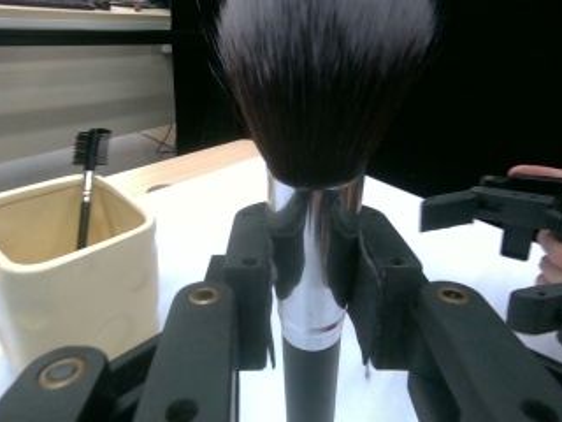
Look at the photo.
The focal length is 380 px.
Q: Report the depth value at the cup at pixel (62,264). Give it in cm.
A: 17.2 cm
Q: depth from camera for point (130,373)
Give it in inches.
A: 2.6 in
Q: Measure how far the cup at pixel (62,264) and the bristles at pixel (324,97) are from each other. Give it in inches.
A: 6.2 in
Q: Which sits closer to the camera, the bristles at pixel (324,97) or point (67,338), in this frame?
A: The bristles at pixel (324,97)
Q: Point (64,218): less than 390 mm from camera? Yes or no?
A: Yes
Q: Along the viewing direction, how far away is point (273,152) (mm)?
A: 77 mm
